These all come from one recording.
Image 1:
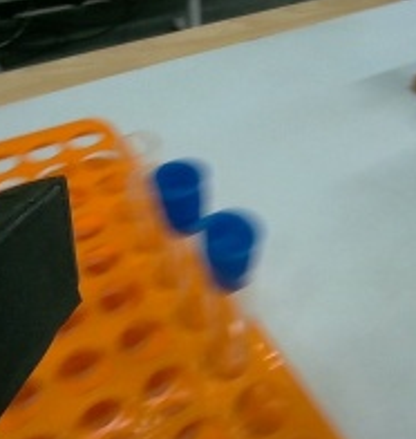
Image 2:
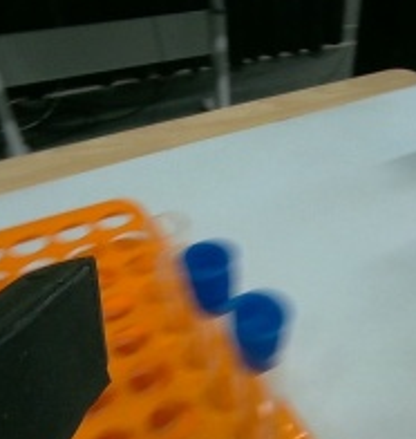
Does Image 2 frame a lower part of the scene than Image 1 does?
No.
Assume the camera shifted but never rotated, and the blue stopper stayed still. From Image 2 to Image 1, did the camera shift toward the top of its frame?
No.
